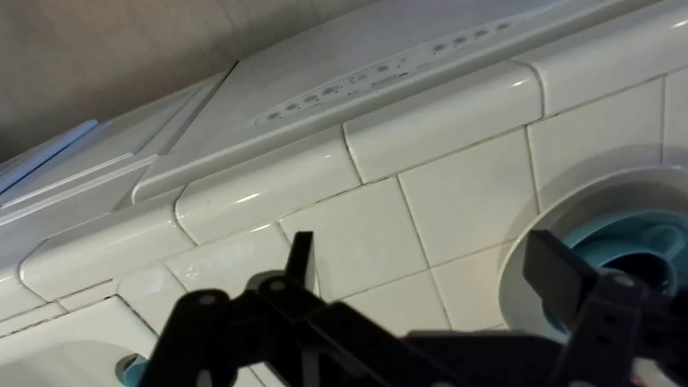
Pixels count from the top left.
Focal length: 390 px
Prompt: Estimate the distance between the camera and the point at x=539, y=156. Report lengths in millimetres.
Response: 336 mm

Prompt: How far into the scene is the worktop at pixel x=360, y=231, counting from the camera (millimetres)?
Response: 358 mm

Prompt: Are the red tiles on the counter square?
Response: The tiles are white, not red.

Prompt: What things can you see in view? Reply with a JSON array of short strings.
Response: ["black gripper", "tiled counter", "white appliance with a control panel", "white round container", "teal item", "floor"]

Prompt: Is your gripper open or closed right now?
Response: It is open, with its black fingers spread well apart.

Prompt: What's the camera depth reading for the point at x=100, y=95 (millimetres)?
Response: 1188 mm

